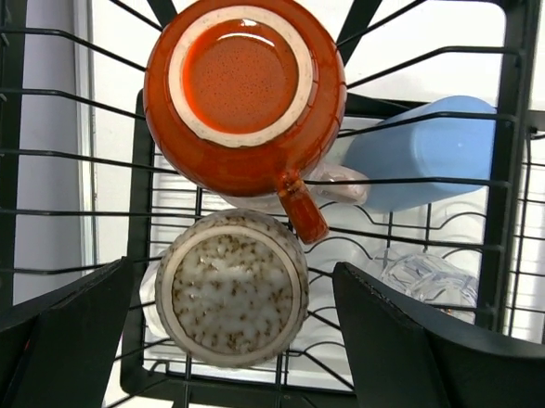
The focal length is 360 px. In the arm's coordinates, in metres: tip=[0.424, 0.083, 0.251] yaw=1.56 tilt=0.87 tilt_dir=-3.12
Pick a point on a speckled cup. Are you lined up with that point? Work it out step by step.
Speckled cup: at (232, 301)
Where the gripper would land, going straight down: (232, 267)
Offset right in the picture ~ 0.000 m
Offset up in the picture ~ -0.014 m
Picture right, in the arm's axes = (cos(yaw), sin(yaw)) = (cos(1.56), sin(1.56)) = (0.011, 1.000)
Picture up, in the arm's axes = (-sin(yaw), cos(yaw)) = (-1.000, 0.011)
Move = offset right * picture right + offset up * picture up = 0.000 * (0.011, 1.000) + (-0.014) * (-1.000, 0.011) = (0.014, 0.000) m
Goal = tip + move = (0.424, 0.083) + (0.014, 0.000) = (0.438, 0.083) m
Distance to move = sqrt(0.014**2 + 0.000**2) = 0.014 m
Lined up (within 0.02 m)? 0.014 < 0.02, so yes
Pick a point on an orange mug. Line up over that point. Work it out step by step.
Orange mug: at (243, 102)
Where the gripper would land, going straight down: (232, 267)
Offset right in the picture ~ 0.005 m
Offset up in the picture ~ 0.061 m
Picture right, in the arm's axes = (cos(yaw), sin(yaw)) = (cos(1.56), sin(1.56)) = (0.011, 1.000)
Picture up, in the arm's axes = (-sin(yaw), cos(yaw)) = (-1.000, 0.011)
Move = offset right * picture right + offset up * picture up = 0.005 * (0.011, 1.000) + 0.061 * (-1.000, 0.011) = (-0.061, 0.006) m
Goal = tip + move = (0.424, 0.083) + (-0.061, 0.006) = (0.363, 0.089) m
Distance to move = sqrt((-0.061)**2 + 0.006**2) = 0.061 m
Lined up before moving (within 0.02 m)? 0.061 >= 0.02, so no
